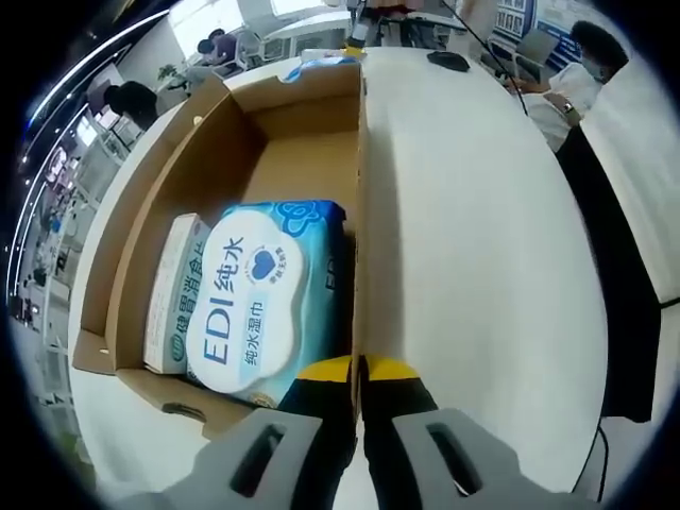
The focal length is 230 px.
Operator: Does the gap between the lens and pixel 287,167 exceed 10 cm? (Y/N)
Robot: Y
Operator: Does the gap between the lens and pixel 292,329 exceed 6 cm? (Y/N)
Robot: Y
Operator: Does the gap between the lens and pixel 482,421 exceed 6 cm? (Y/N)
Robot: Y
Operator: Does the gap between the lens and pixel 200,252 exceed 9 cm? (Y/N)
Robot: Y
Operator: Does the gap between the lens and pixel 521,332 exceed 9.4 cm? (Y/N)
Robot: Y
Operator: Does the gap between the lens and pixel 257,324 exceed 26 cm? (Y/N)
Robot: N
